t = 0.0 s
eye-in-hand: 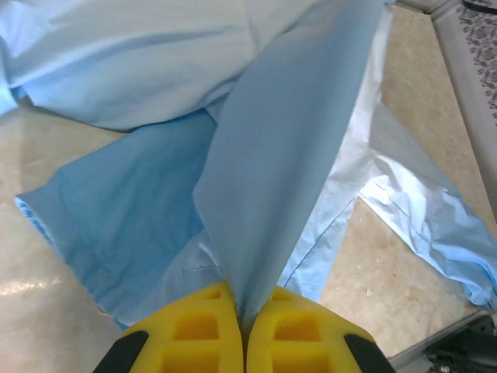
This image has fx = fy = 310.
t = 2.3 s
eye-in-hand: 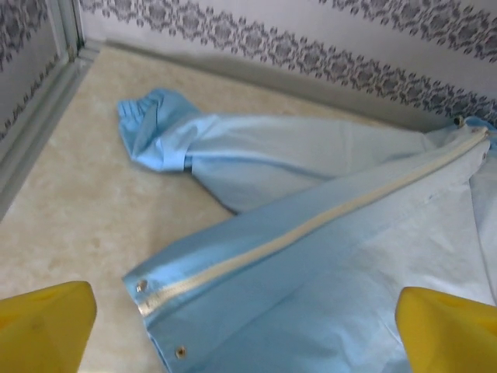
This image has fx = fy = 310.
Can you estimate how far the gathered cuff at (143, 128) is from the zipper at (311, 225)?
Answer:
approx. 0.272 m
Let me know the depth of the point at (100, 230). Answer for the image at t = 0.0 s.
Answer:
approx. 0.292 m
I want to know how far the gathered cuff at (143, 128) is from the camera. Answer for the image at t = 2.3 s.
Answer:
approx. 0.439 m
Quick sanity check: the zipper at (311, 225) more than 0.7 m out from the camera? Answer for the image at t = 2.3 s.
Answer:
no
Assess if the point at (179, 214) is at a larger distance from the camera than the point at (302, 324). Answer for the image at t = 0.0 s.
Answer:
yes
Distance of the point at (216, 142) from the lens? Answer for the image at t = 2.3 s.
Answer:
approx. 0.432 m
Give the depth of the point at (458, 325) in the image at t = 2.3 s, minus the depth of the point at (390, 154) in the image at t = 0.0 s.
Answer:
-0.440 m
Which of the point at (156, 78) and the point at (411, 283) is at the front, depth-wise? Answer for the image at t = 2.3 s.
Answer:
the point at (411, 283)
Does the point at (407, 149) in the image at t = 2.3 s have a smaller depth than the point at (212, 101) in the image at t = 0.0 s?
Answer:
no
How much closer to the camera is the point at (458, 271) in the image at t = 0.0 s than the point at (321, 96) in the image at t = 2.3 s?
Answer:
0.099 m
